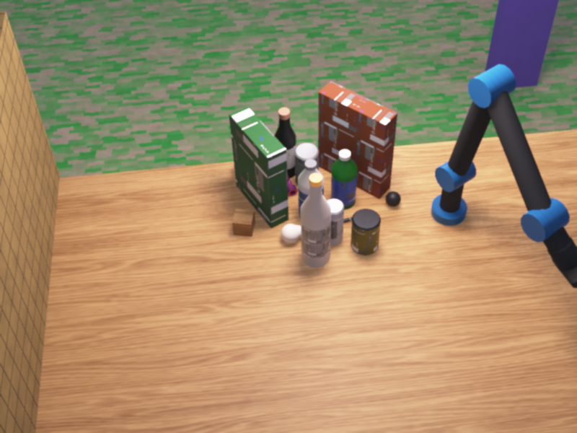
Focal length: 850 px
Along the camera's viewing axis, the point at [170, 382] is 7ft out.
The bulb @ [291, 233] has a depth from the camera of 7ft.
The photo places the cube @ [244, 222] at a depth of 7ft.
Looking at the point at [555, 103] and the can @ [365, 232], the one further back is the point at [555, 103].
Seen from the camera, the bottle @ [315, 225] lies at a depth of 7ft.
